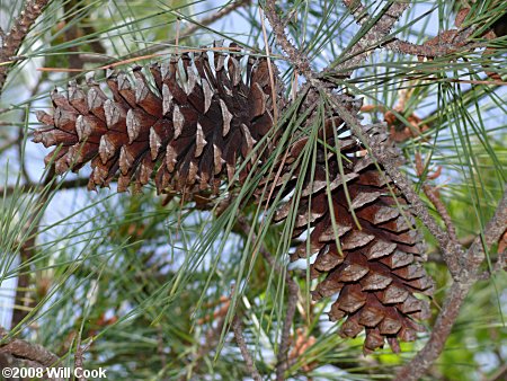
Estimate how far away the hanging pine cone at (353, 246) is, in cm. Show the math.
Endpoints: (303, 137), (405, 339)
True span ~ 10.3 cm
Span in pixels = sqrt((405 - 303)**2 + (339 - 137)**2) = 226 px
Focal length ~ 1370 px
Depth = focal length * true span / span in pixels = 1370 * 10.3 / 226 = 62.4 cm
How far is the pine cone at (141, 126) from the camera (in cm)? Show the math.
Endpoints: (33, 141), (280, 94)
True span ~ 11.0 cm
Span in pixels = sqrt((280 - 33)**2 + (141 - 94)**2) = 251 px
Depth = focal length * true span / span in pixels = 1370 * 11.0 / 251 = 60.0 cm
